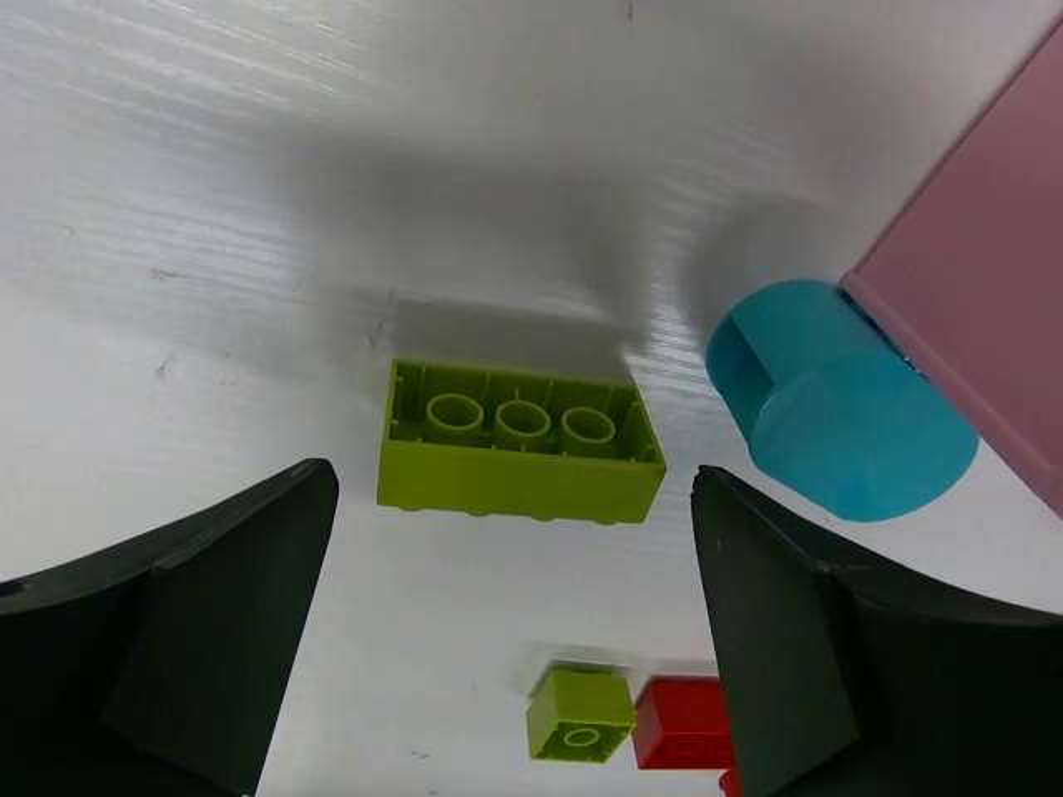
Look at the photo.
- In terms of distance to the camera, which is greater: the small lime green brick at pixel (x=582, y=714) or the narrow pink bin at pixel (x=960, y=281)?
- the small lime green brick
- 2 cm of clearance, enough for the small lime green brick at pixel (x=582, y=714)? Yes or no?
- no
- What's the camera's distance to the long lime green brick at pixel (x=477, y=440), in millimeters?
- 150 mm
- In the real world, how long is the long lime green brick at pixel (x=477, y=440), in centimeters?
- 6.3 cm
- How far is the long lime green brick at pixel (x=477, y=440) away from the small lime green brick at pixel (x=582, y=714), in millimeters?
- 137 mm
